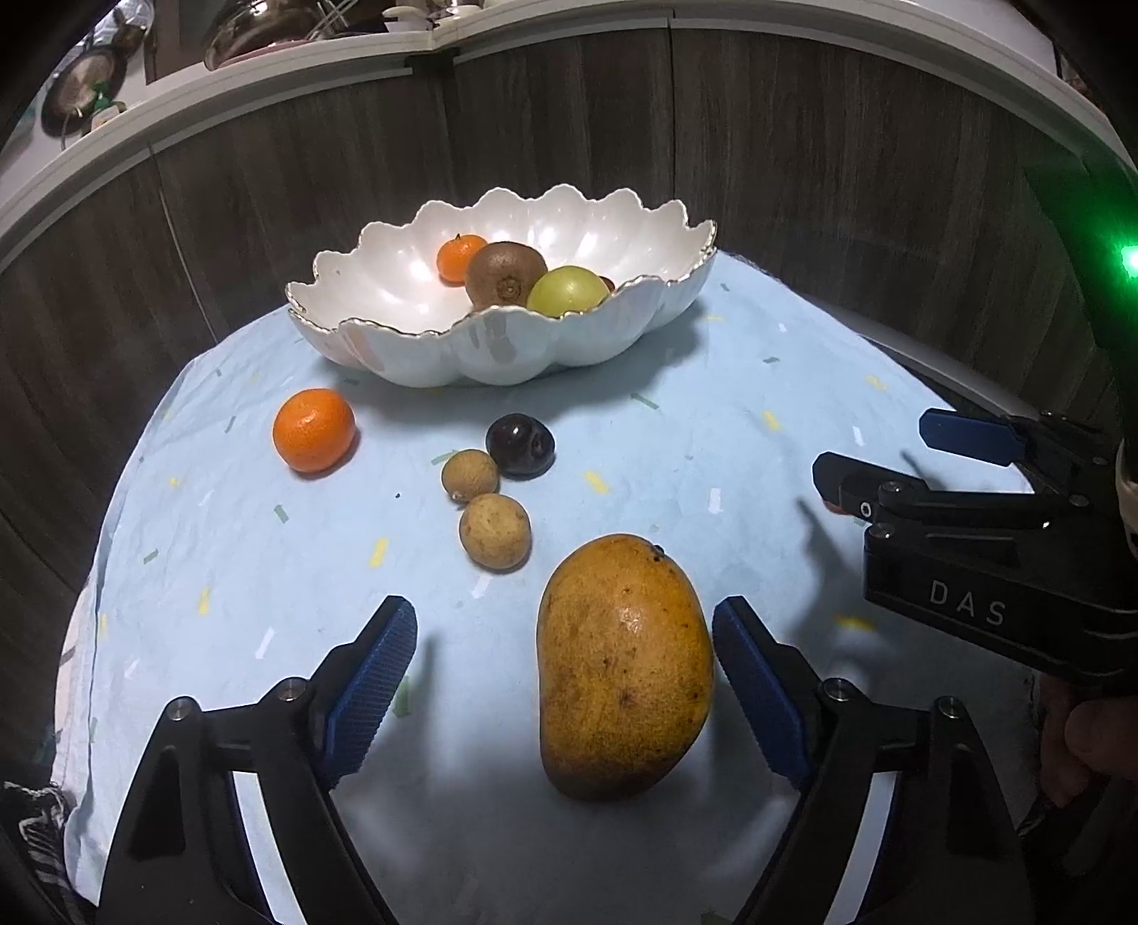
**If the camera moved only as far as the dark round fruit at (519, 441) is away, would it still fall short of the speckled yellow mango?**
No

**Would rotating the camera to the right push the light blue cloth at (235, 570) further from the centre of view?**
Yes

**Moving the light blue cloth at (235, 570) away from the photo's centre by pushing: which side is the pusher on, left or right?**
Right

